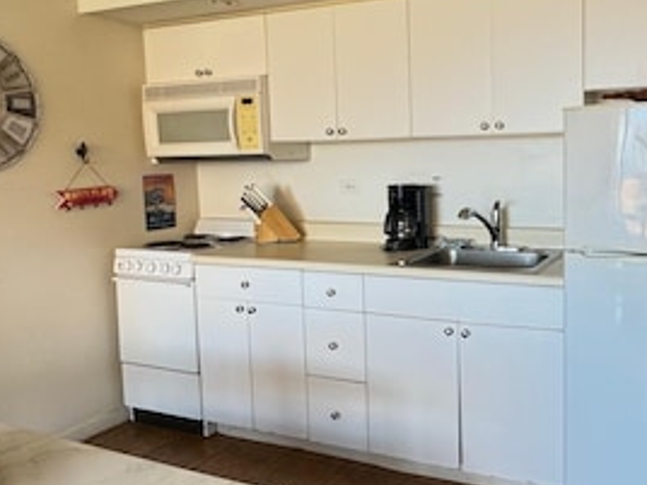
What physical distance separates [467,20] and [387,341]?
1.36 meters

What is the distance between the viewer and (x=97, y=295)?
11.0ft

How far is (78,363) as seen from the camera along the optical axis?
329 cm

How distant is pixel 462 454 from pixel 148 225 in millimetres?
2071

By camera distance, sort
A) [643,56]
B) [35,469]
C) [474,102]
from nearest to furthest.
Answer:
[35,469]
[643,56]
[474,102]

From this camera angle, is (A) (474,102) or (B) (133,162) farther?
(B) (133,162)

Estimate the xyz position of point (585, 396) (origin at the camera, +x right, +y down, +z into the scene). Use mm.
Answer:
(923, 543, 2036)

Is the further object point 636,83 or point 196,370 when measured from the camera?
point 196,370

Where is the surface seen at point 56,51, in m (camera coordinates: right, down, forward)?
(-1.16, -0.88, 3.09)

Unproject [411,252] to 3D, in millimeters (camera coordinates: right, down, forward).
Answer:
(432, 43, 2864)

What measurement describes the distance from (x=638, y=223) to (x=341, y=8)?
1649 millimetres

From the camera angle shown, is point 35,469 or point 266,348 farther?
point 266,348

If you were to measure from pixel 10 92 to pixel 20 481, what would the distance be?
2111mm

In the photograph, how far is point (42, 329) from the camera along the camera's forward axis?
3.14m

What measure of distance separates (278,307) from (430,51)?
1.29 meters

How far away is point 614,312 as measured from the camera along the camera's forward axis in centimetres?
193

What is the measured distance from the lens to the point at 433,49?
2554mm

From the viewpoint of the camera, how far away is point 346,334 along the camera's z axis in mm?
2643

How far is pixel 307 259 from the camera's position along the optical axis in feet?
9.10

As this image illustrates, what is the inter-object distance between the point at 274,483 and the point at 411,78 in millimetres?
1812

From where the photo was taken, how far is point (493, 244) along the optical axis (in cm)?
280

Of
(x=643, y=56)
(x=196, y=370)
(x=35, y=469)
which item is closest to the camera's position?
(x=35, y=469)

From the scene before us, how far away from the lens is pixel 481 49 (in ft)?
7.97
